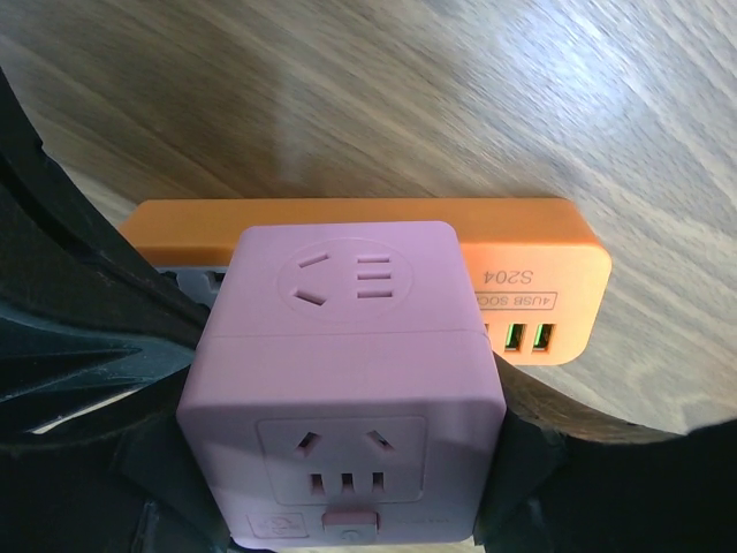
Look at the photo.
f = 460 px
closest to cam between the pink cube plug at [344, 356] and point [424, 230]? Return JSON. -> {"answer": "pink cube plug at [344, 356]"}
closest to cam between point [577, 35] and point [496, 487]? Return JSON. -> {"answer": "point [496, 487]"}
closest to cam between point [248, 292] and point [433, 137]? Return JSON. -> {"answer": "point [248, 292]"}
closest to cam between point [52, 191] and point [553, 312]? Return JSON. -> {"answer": "point [52, 191]"}
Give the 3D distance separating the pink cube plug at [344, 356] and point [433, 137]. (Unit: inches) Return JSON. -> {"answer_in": 3.4}
